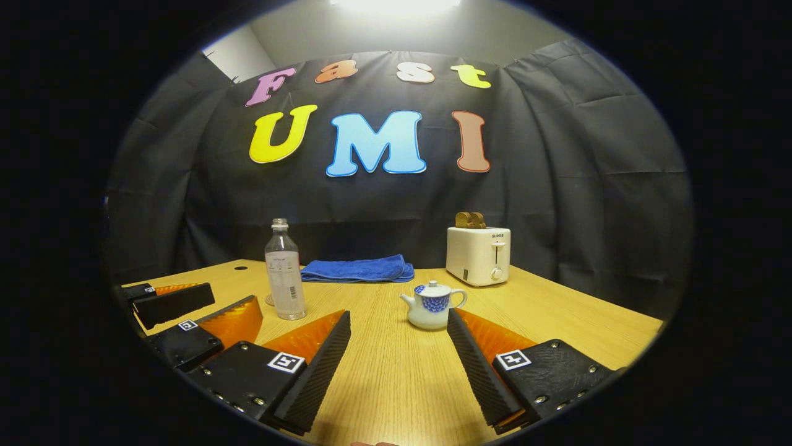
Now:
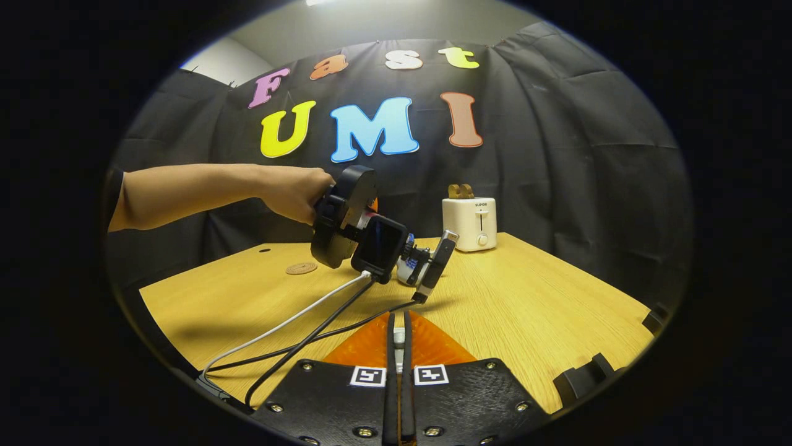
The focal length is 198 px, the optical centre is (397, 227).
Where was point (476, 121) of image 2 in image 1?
[484, 144]
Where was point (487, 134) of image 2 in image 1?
[494, 159]
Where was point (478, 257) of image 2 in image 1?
[492, 292]
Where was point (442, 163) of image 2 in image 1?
[447, 188]
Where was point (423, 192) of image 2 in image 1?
[425, 219]
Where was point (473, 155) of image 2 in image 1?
[480, 181]
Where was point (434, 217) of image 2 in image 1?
[435, 247]
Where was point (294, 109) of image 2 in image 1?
[293, 112]
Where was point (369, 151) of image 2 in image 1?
[370, 167]
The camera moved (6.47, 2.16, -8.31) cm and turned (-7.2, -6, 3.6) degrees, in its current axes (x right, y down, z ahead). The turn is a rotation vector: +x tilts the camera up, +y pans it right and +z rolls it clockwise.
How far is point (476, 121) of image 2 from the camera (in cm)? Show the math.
Same point in image 1: (484, 144)
Lens distortion: too large to triangulate
Depth by eye ~ 67.1 cm
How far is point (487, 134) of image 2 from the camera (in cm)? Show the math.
Same point in image 1: (494, 159)
Lens distortion: too large to triangulate
Depth by eye ~ 68.0 cm
